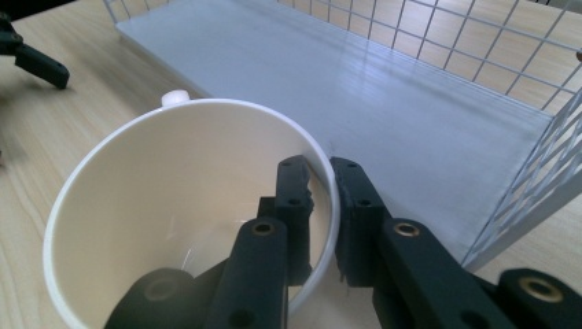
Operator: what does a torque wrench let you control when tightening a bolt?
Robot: The amount of torque applied
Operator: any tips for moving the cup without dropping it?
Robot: Keep a firm but gentle pinch on the rim and move slowly so it doesn't swing or slip.
Operator: What's the 3D distance the cream mug at (170, 206) to the surface at (350, 96) (cm)? Leave out the unit.
Robot: 15.3
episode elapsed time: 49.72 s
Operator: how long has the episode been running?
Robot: 49.72 s
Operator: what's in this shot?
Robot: A black gripper is pinching the rim of a tipped cream cup on a light wood surface, next to a wire-sided rack with a flat grey base.
